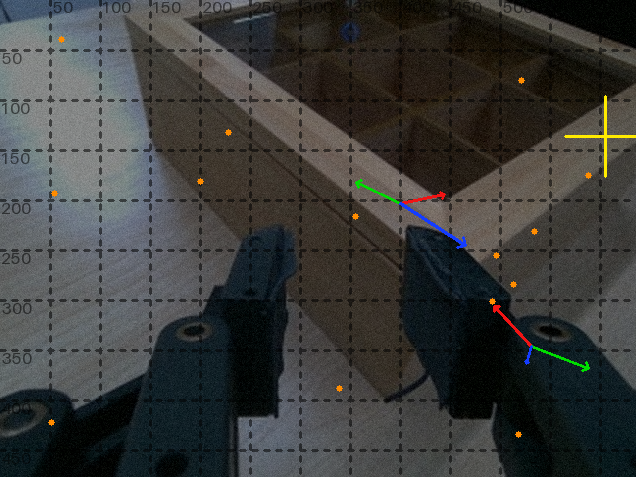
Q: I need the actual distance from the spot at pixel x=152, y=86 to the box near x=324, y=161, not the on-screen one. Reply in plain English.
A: About 14.8 cm, straight-line.
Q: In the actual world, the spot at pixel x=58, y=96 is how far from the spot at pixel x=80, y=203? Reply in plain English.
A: Somewhere around 13.0 cm.
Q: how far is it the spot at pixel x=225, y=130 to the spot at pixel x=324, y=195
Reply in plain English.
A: About 7.0 cm.
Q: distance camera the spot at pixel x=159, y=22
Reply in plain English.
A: It's about 23.6 cm away.
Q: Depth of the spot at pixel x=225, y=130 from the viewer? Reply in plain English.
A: Looks like 19.8 cm.
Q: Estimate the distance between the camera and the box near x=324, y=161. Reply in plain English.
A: Its depth is about 15.8 cm.
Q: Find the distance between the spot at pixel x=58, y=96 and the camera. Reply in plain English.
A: Somewhere near 32.6 cm.
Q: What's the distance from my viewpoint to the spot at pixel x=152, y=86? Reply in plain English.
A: It's roughly 24.9 cm from the lens.
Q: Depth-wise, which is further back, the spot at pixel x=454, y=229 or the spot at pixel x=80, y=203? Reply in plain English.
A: That's the spot at pixel x=80, y=203.
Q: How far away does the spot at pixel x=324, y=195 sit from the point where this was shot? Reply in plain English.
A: I'd say 15.7 cm.
